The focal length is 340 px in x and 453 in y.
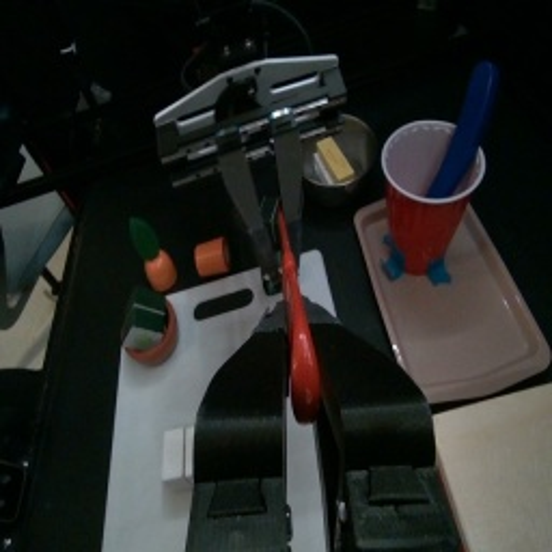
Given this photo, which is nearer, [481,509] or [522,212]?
[481,509]

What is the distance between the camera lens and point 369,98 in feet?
2.021

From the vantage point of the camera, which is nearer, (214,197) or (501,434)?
(501,434)

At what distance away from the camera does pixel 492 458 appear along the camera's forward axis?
217 mm

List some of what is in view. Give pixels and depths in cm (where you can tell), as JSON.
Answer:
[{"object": "red knife", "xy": [298, 324]}, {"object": "toy carrot", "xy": [147, 255], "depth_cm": 47.1}, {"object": "white sushi roll", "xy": [180, 453], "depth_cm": 33.5}, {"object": "red cup", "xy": [432, 184], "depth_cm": 38.9}]

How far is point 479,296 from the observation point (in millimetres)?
400

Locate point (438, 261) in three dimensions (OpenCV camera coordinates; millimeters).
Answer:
(196, -11, 410)

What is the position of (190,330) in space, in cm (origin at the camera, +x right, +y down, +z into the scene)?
(-11.6, 5.7, 45.2)

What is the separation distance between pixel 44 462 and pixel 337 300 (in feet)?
1.255

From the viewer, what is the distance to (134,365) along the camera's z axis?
17.34 inches

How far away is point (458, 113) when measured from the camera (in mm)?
555

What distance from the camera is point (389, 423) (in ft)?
0.234

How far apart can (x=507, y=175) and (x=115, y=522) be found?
0.601m

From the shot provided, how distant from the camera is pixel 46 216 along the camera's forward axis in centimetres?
100.8

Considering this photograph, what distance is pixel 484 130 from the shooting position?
345 mm

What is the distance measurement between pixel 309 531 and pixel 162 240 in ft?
1.268

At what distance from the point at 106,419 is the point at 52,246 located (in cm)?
75.6

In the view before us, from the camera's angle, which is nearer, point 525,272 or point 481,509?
point 481,509
